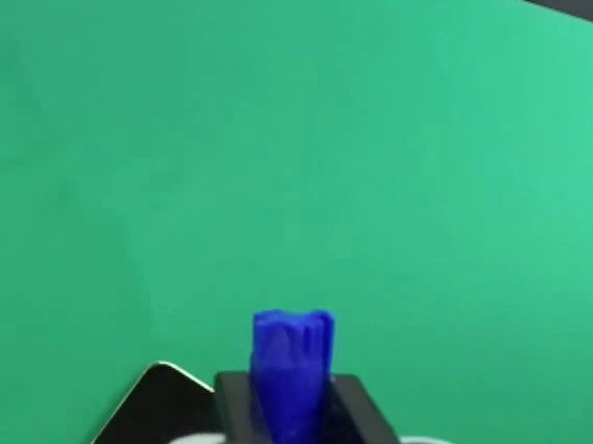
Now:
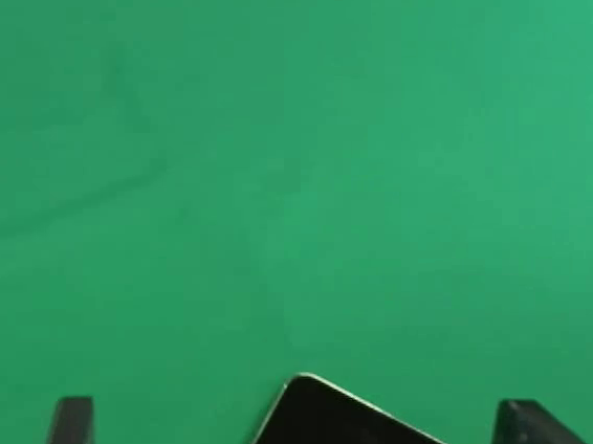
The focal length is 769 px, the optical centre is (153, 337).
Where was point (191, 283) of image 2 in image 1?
[61, 264]
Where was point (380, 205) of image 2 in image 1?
[253, 213]
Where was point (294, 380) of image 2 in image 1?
[153, 367]
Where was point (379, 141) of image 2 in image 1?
[258, 155]
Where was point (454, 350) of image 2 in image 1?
hidden
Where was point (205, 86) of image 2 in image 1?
[97, 81]
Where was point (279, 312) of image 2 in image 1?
[145, 301]
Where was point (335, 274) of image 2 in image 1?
[204, 272]
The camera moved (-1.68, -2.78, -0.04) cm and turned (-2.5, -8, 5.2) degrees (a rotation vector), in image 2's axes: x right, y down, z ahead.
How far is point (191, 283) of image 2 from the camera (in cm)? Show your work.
Match in image 1: (61, 264)
Lens distortion: small
Corrected for the turn = (61, 264) rotated by (2.5, 8, -5.2) degrees = (161, 234)
Disparity in y = 234 − 283 = -49 px
Pixels from centre = 234 − 337 = -103 px
Depth = (focal length × move down − pixels from centre × move ahead) / disparity = (769 × (-2.78) − (-103) × (-0.04)) / (-49) = (-2137.82 − 4.12) / (-49) = -2141.94 / (-49) = 43.7 cm
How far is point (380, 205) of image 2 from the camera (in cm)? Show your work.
Match in image 1: (253, 213)
Lens distortion: small
Corrected for the turn = (253, 213) rotated by (2.5, 8, -5.2) degrees = (352, 160)
Disparity in y = 160 − 205 = -45 px
Pixels from centre = 160 − 337 = -177 px
Depth = (focal length × move down − pixels from centre × move ahead) / disparity = (769 × (-2.78) − (-177) × (-0.04)) / (-45) = (-2137.82 − 7.08) / (-45) = -2144.9 / (-45) = 47.7 cm
